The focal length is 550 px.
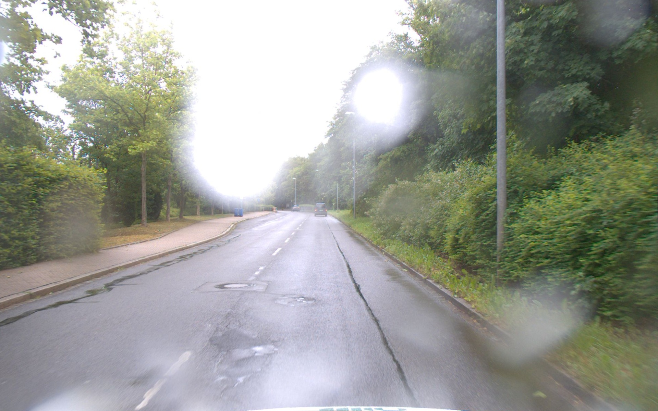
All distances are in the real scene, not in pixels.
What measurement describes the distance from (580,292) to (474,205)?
389 centimetres

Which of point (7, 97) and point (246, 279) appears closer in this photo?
point (246, 279)

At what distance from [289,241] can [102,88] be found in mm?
12037

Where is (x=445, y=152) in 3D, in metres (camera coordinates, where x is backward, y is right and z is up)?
(-30.70, 6.16, 2.63)

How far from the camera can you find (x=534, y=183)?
30.3ft

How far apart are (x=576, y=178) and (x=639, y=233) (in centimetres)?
275

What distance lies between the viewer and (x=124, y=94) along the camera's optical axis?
27.7m

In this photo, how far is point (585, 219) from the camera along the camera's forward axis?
6.66 metres

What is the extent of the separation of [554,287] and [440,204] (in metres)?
6.96

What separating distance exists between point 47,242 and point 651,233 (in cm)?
1322

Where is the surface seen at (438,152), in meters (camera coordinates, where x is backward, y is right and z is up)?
(-30.78, 5.76, 2.63)

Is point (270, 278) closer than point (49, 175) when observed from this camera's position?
Yes

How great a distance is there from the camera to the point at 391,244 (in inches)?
741

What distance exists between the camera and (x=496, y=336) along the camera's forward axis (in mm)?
6693

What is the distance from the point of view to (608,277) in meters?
5.95

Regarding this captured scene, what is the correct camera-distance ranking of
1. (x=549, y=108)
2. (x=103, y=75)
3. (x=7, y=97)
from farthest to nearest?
1. (x=103, y=75)
2. (x=7, y=97)
3. (x=549, y=108)

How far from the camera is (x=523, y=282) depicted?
8.42 meters

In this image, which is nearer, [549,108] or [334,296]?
[334,296]

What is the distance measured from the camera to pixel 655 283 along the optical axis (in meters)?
5.29

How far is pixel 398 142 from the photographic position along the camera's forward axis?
1535 inches

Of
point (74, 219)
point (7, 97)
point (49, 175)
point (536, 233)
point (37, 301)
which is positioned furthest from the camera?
point (7, 97)

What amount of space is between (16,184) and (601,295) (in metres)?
12.2

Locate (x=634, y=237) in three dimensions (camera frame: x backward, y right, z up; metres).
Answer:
(-5.60, 3.04, -0.35)
